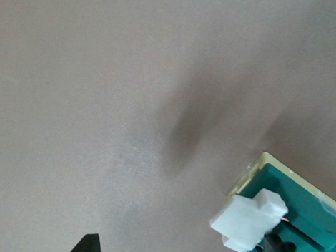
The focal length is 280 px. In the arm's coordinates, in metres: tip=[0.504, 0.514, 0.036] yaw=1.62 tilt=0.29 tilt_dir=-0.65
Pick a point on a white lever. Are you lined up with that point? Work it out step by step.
White lever: at (249, 222)
Spot straight below the gripper: (193, 204)
Offset right in the image ≈ 0.039 m
Offset up in the image ≈ 0.021 m (measured in the arm's xy plane; from this camera angle, the point appears below the landing spot)
Image right, in the arm's axes = (cos(yaw), sin(yaw)) = (cos(1.62), sin(1.62)) = (-0.049, 0.999)
Image up, in the arm's axes = (-sin(yaw), cos(yaw)) = (-0.999, -0.049)
Move = offset right * image right + offset up * image up = 0.039 * (-0.049, 0.999) + 0.021 * (-0.999, -0.049) = (-0.023, 0.038) m
Goal = tip + move = (0.504, 0.514) + (-0.023, 0.038) = (0.481, 0.552) m
Length of the move = sqrt((-0.023)^2 + 0.038^2) = 0.044 m
Lined up (within 0.02 m)? 0.044 >= 0.02, so no
